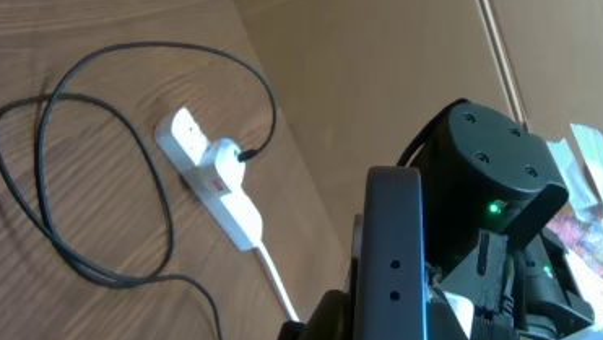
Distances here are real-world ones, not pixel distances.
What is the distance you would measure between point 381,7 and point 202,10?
320 millimetres

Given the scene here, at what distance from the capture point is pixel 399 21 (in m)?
0.942

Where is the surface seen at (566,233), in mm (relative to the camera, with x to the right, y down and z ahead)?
(552, 134, 1053)

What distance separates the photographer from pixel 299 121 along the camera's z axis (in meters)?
1.054

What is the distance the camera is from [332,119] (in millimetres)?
1040

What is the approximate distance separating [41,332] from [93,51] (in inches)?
10.87

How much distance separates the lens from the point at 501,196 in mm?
221

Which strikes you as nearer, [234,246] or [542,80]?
[234,246]

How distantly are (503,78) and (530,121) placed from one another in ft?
0.335

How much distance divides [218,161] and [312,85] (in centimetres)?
44.7

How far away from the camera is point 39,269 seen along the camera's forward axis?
1.356ft

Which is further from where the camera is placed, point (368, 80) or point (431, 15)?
point (368, 80)

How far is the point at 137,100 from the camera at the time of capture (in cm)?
59.4

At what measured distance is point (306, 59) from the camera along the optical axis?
1001mm

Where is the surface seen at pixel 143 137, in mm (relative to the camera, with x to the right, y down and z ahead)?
(-165, -36, 582)

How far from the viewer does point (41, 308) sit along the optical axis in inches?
15.96

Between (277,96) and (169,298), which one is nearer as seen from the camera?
(169,298)
